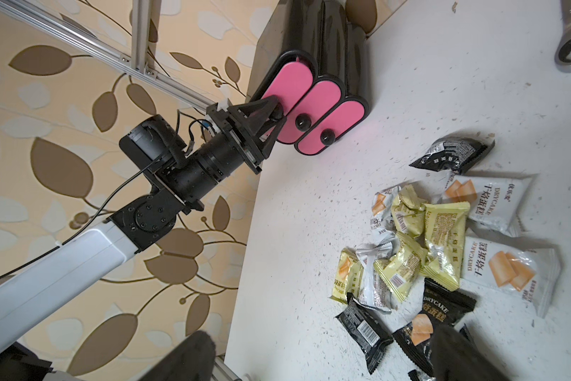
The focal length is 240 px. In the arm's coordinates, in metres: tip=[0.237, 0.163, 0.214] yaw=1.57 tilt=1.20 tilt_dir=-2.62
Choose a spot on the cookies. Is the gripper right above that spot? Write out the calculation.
Cookies: at (444, 236)
Going straight down, the gripper lands at: (508, 345)
Error right in the image ≈ -0.021 m
Error up in the image ≈ 0.096 m
Image right, in the arm's axes = (cos(yaw), sin(yaw)) = (cos(1.57), sin(1.57)) = (0.001, 1.000)
Image up, in the arm's axes = (-sin(yaw), cos(yaw)) = (-1.000, 0.001)
Move = error right × image right + error up × image up = -0.021 × (0.001, 1.000) + 0.096 × (-1.000, 0.001) = (-0.096, -0.021) m
New position = tip + move = (0.237, 0.163) + (-0.096, -0.021) = (0.141, 0.142) m
Length of the move = √((-0.096)² + (-0.021)²) = 0.098 m
Lined up (within 0.02 m)? 0.098 ≥ 0.02, so no
